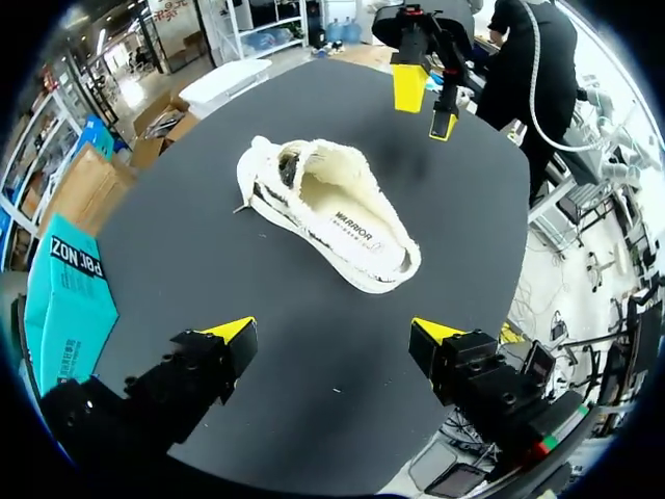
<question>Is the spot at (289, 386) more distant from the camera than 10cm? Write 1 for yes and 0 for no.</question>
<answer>1</answer>
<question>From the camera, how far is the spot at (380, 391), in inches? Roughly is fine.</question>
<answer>Somewhere near 8in.</answer>
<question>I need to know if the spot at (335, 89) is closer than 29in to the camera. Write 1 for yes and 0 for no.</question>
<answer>1</answer>
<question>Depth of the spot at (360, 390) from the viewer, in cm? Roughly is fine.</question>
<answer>Roughly 20cm from the viewpoint.</answer>
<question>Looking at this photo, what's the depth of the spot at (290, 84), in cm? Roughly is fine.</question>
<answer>Depth: 43cm.</answer>
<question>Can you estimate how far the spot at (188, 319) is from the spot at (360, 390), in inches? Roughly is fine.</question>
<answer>I get 9in.</answer>
